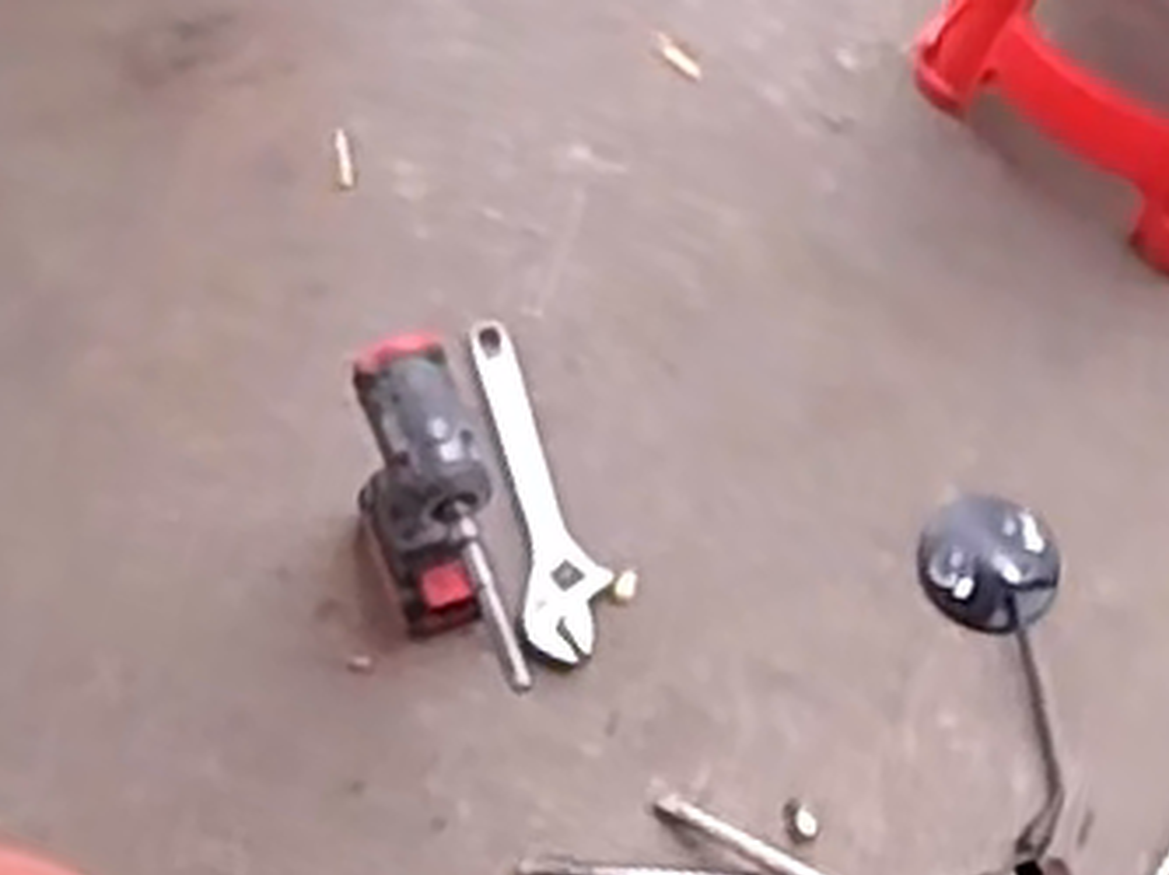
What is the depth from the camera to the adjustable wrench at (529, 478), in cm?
149.5
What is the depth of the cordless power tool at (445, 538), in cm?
135.2
